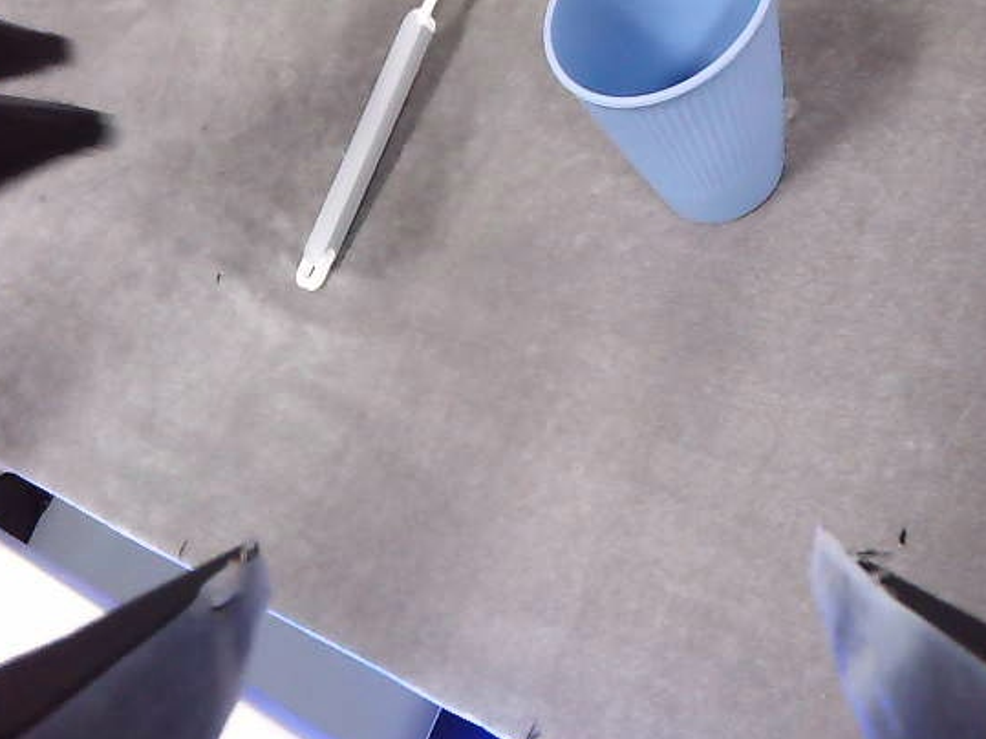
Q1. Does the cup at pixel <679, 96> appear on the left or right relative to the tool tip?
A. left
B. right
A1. B

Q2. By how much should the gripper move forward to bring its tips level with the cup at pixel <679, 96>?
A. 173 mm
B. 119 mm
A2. A

